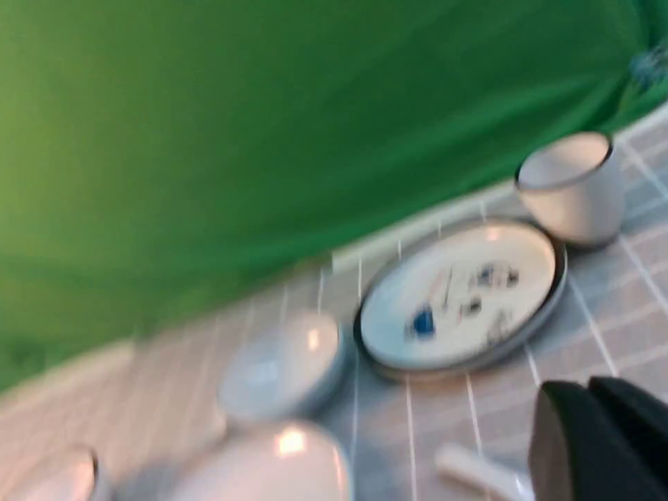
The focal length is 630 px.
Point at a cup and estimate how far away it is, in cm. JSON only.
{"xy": [568, 176], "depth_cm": 50.8}
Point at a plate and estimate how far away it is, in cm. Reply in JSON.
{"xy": [460, 301], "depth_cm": 54.5}
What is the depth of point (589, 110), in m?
0.643
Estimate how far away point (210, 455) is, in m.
0.567
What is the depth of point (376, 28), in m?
0.613
